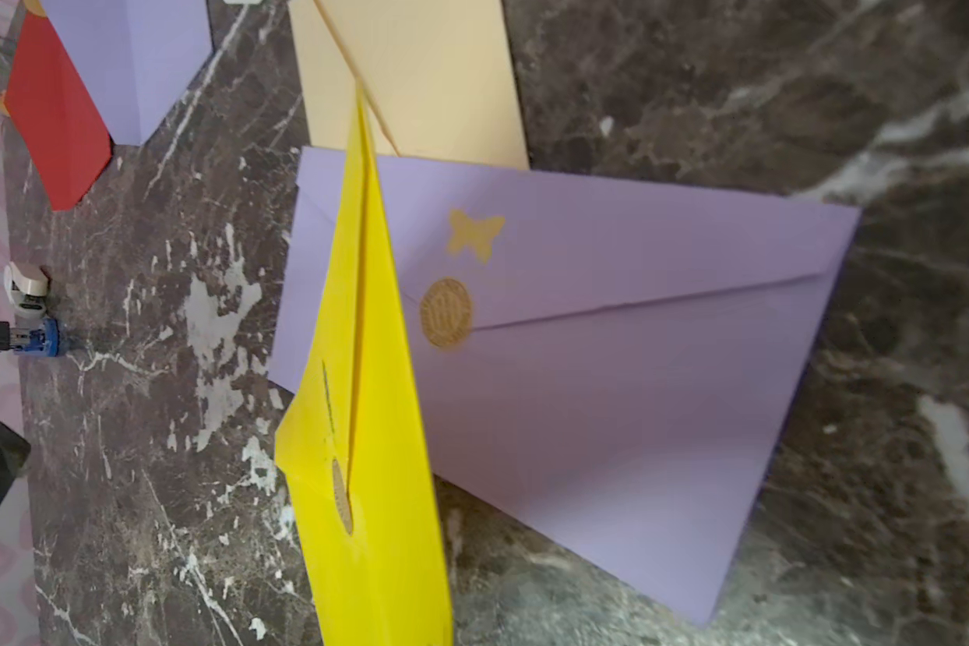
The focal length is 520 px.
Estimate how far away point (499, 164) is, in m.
0.186
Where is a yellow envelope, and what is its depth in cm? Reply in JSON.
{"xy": [398, 15], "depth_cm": 21.6}
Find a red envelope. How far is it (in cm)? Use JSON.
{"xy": [55, 117], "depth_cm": 49.7}
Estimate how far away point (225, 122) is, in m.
0.309
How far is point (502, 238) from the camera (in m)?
0.186
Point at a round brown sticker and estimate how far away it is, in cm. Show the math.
Position in the image: (445, 301)
Opposite edges: (440, 279), (451, 346)
Apparent span = √((451 - 440)² + (346 - 279)²) = 68 px
Actual span ≈ 2.5 cm
Distance from the camera = focal length × actual span / apparent span = 520 × 2.5 / 68 = 19.1 cm
